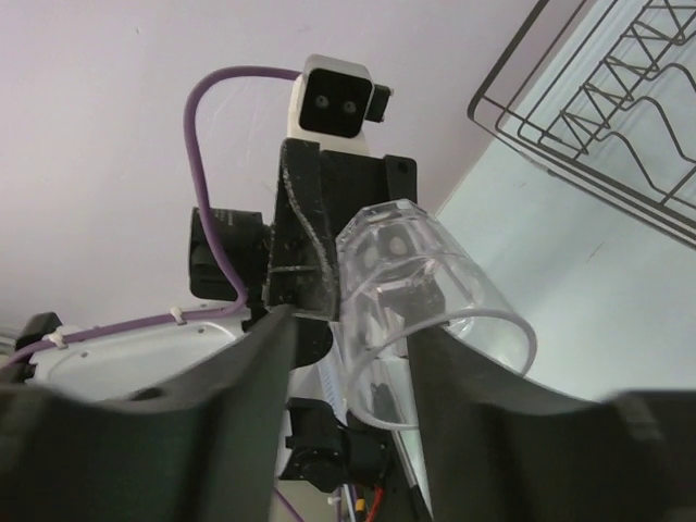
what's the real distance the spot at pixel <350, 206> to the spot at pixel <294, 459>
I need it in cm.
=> 32.0cm
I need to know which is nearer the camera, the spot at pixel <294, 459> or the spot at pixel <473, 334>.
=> the spot at pixel <473, 334>
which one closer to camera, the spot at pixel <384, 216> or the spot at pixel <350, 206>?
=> the spot at pixel <384, 216>
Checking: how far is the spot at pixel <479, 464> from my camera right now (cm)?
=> 6.5cm
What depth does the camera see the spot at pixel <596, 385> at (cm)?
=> 35.6cm
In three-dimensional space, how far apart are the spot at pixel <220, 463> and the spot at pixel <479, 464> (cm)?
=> 4.2cm
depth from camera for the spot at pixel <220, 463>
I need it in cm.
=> 6.9cm
